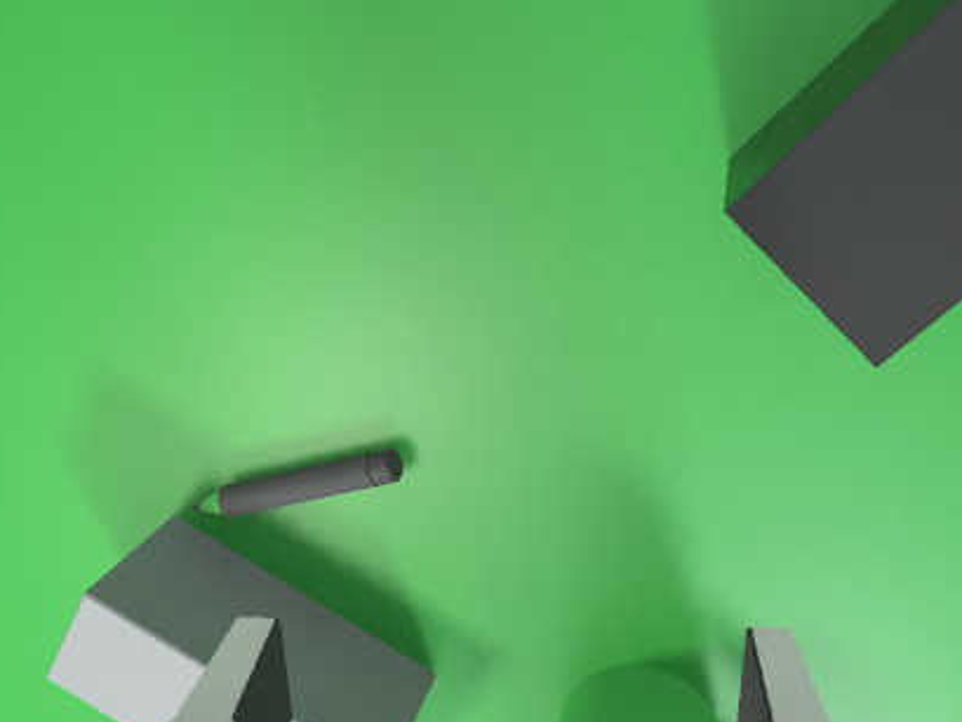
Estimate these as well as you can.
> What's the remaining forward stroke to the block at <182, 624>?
Approx. 5.8 inches.
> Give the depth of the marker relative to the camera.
Approx. 14.3 inches.
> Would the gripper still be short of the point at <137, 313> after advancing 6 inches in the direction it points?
Yes.
